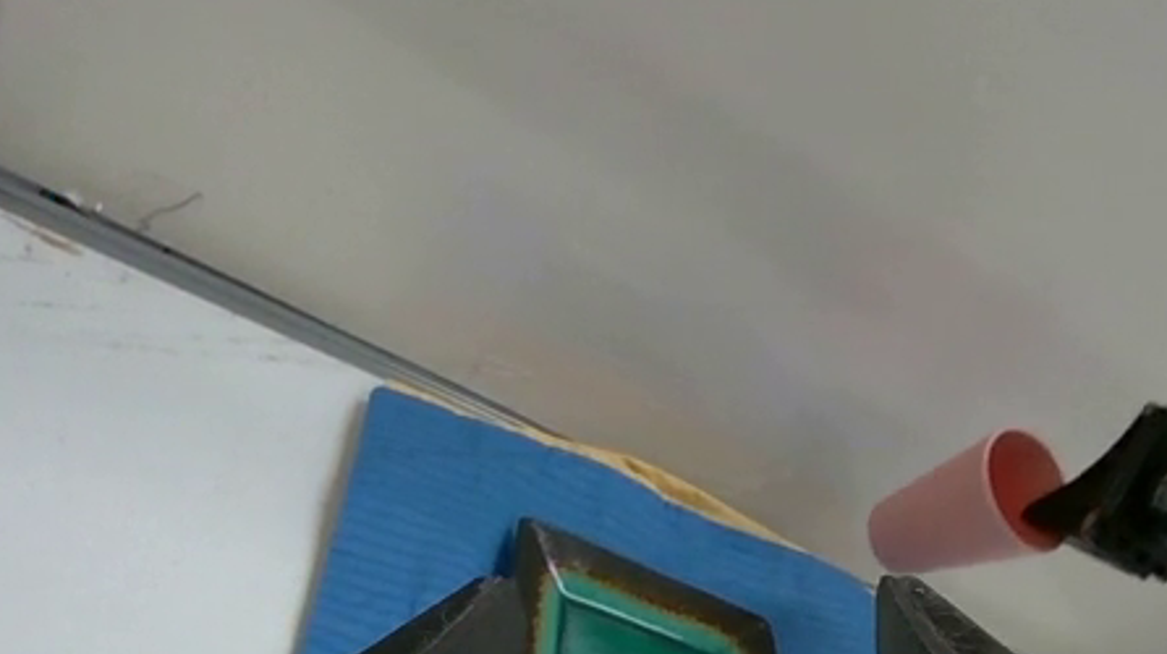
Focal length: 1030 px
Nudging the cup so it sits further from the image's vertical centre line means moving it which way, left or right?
right
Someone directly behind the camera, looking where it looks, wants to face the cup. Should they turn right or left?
right
